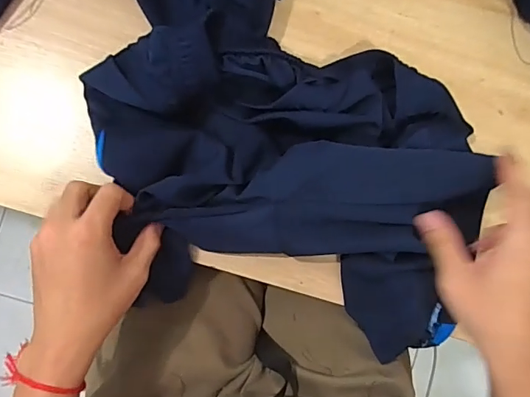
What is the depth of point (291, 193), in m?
0.391
